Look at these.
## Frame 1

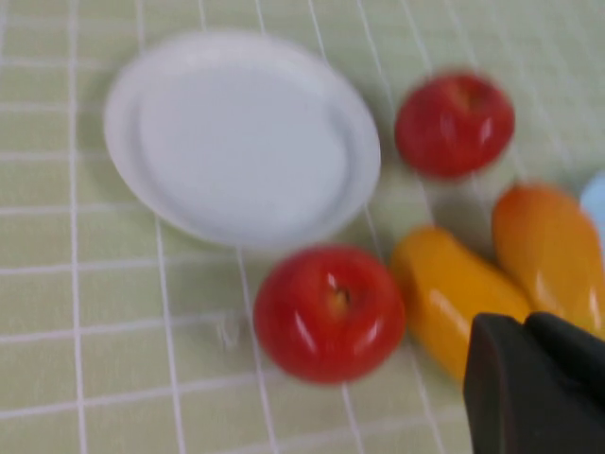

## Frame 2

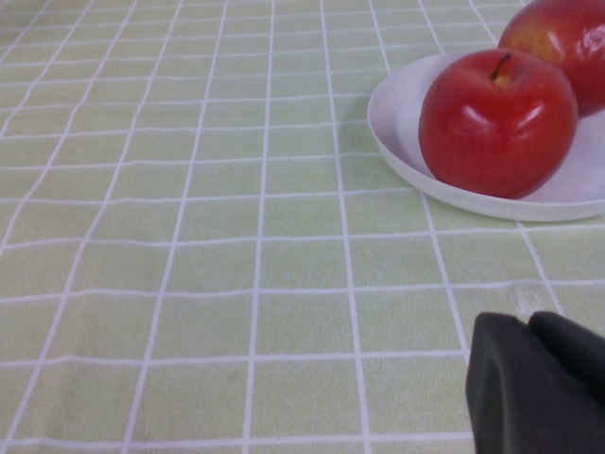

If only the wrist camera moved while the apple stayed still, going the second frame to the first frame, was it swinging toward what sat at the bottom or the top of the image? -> The top
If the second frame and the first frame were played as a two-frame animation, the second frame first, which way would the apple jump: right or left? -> Left
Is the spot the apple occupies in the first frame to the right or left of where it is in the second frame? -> Left
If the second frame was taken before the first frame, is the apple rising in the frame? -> No
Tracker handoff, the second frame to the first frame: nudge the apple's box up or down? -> Down
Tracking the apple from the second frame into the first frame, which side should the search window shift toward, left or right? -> Left
